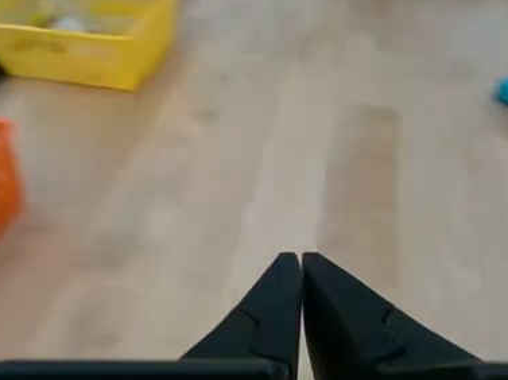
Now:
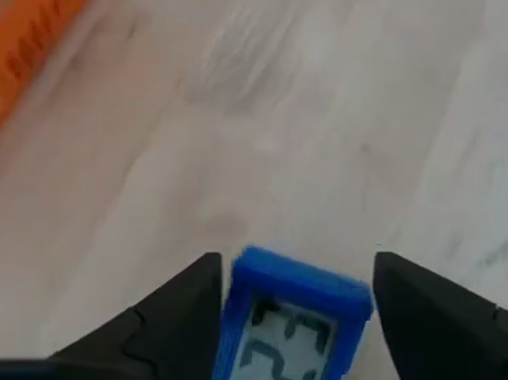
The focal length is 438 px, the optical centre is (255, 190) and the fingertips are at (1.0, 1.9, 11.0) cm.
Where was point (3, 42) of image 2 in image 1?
out of view
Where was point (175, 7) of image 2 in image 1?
[71, 213]
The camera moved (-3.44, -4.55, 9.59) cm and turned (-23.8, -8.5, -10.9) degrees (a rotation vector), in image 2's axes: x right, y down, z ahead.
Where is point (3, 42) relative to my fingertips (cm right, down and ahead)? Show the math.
Same point in image 1: out of view, so can't triangulate
Depth by eye ≈ 14.8 cm
Right of the camera = (x − centre x) × depth ÷ focal length = (3 − 255) × 14.8 ÷ 438 = -8.5 cm
Down from the camera = (y − centre y) × depth ÷ focal length = (42 − 190) × 14.8 ÷ 438 = -5.0 cm
Offset = (right, down, depth) − fingertips = (-8.5, -5.0, 14.8) − (1.0, 1.9, 11.0) = (-9.5, -6.9, 3.8) cm
Between the fingers? no
